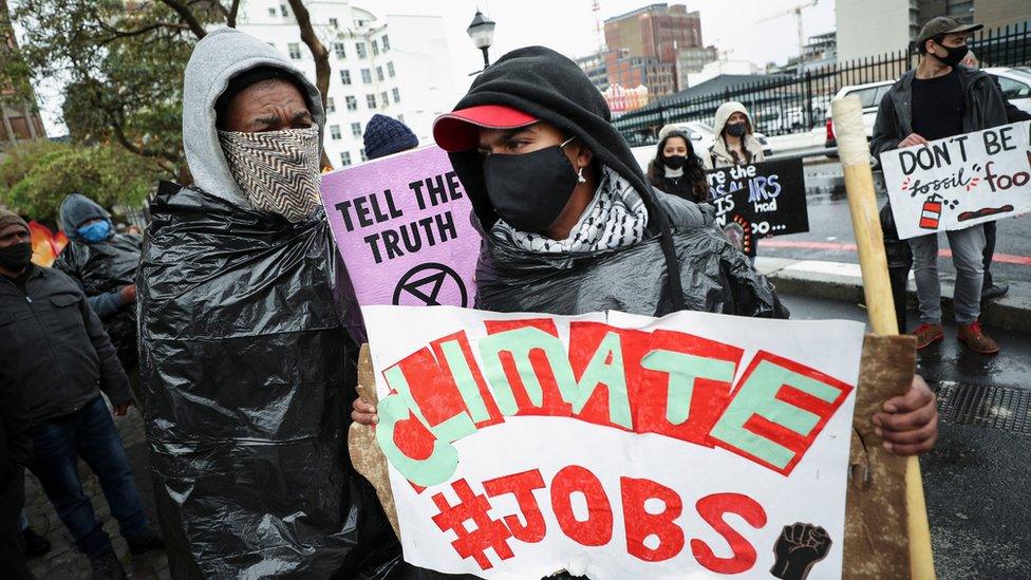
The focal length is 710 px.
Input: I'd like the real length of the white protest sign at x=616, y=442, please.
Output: About 59.7 cm.
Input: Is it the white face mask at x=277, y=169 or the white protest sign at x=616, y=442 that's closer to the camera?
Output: The white protest sign.
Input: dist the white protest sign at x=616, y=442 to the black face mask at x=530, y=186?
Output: About 37.1 cm.
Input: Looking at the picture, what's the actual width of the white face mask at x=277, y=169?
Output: About 20.4 cm.
